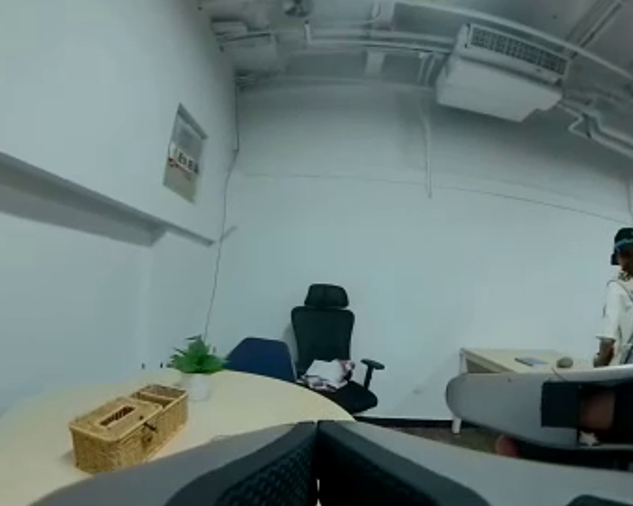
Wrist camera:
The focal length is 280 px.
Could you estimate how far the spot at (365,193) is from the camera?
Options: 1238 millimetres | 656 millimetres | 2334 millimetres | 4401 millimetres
2334 millimetres
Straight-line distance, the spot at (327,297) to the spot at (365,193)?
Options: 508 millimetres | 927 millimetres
927 millimetres
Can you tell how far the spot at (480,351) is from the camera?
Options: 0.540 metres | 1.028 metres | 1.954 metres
1.954 metres
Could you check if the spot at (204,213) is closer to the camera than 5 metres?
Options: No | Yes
Yes
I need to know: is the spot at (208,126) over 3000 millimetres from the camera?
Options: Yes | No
No
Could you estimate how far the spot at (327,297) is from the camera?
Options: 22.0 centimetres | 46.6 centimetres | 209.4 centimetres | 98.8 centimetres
209.4 centimetres
